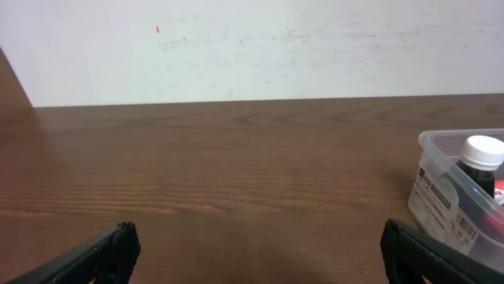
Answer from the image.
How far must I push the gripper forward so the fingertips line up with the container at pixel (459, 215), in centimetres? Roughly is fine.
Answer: Approximately 11 cm.
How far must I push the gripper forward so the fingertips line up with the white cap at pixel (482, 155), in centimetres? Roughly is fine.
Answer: Approximately 13 cm.
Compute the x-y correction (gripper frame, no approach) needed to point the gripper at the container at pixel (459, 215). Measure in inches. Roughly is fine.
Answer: Right: 7 in; down: 4 in.
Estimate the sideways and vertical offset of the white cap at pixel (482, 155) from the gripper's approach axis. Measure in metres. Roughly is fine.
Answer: Right: 0.20 m; down: 0.04 m.
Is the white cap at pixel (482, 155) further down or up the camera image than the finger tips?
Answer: Up.
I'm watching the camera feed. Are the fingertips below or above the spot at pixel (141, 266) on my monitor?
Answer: Above.
